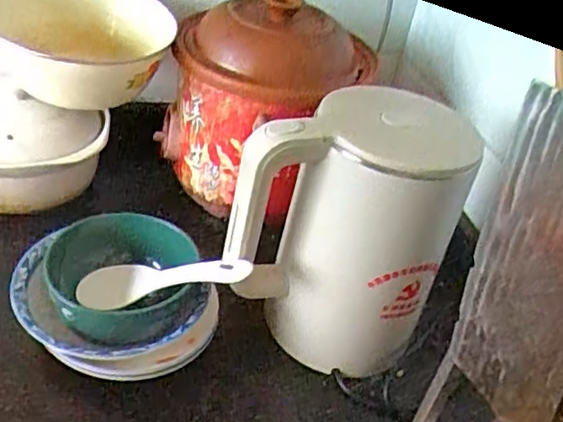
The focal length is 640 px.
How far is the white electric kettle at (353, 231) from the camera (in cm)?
58.2
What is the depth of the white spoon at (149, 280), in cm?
57.7
